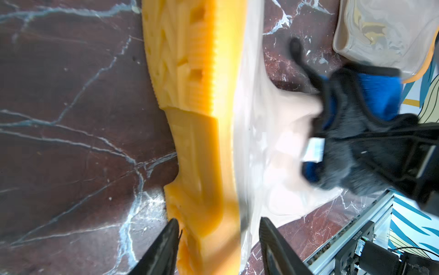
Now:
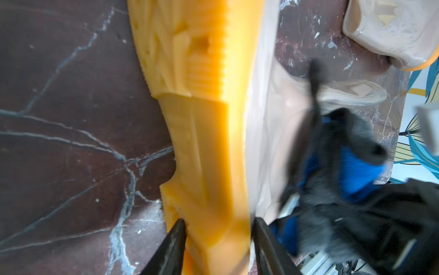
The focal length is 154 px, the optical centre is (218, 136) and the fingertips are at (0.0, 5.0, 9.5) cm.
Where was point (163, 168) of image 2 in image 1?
[168, 170]
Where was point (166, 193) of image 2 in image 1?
[169, 193]
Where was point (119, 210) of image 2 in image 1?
[128, 208]
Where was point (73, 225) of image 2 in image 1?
[89, 220]
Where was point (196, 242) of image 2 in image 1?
[193, 234]
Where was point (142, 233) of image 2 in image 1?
[147, 230]
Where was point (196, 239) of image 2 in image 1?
[193, 232]
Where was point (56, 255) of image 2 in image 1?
[73, 246]
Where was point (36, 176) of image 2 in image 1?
[62, 176]
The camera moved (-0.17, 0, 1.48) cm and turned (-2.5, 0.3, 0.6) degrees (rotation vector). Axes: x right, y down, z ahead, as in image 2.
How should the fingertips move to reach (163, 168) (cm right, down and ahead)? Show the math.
In image 1: (168, 170)
Lens distortion: small
With the camera's turn undone = (168, 170) rotated by (2.5, -0.3, -0.6) degrees = (168, 164)
Disparity in x = 168 - 163 = 5 px, too small to triangulate
Depth by eye ~ 11.3 cm
Right of the camera ~ -4.1 cm
Down from the camera ~ 2.1 cm
From the fingertips = (right, down, depth) - fingertips = (-4.1, 2.1, 11.3) - (0.0, 5.0, 9.5) = (-4.1, -2.9, 1.8) cm
If I closed now, would that point be between the fingertips? no
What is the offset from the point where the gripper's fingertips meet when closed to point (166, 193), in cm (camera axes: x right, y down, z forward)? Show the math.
In image 1: (169, 193)
Lens distortion: small
With the camera's turn undone = (169, 193) rotated by (2.5, -0.3, -0.6) degrees = (169, 186)
Disparity in y = 186 - 193 = -7 px, too small to triangulate
Depth by eye ~ 10.3 cm
Right of the camera ~ -3.5 cm
Down from the camera ~ 3.6 cm
From the fingertips = (right, down, depth) - fingertips = (-3.5, 3.6, 10.3) - (0.0, 5.0, 9.5) = (-3.5, -1.4, 0.8) cm
If I closed now, would that point be between the fingertips? maybe
